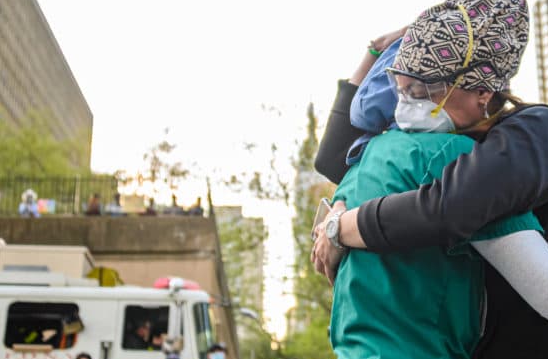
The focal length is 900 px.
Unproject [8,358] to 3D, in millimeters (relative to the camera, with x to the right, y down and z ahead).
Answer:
(-3480, 2361, 12157)

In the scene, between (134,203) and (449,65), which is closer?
(449,65)

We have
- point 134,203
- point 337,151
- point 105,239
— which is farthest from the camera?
point 134,203

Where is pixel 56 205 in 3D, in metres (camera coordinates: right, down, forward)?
(-7.46, 0.91, 31.83)

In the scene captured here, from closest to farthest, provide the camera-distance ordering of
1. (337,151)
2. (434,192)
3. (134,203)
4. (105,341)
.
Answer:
(434,192) → (337,151) → (105,341) → (134,203)

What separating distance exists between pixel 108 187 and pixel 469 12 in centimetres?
3310

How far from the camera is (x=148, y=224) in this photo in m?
27.5

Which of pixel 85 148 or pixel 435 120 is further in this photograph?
pixel 85 148

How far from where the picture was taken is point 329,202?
7.57ft

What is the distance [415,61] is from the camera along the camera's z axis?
205cm

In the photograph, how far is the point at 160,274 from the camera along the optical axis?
27058 mm

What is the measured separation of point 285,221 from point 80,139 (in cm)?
1803

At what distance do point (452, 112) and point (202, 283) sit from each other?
24936 mm

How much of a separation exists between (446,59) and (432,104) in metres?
0.11

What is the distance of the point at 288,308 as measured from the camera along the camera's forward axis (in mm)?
33585

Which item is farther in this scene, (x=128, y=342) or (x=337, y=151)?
(x=128, y=342)

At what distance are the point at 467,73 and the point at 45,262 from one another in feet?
53.3

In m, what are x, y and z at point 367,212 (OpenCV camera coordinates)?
(0.20, 0.07, 1.93)

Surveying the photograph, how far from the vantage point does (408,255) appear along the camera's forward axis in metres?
1.91

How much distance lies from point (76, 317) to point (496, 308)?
1089cm

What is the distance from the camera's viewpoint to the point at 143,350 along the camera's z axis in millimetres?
12380

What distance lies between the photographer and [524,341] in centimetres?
192

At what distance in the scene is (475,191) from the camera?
1.81m
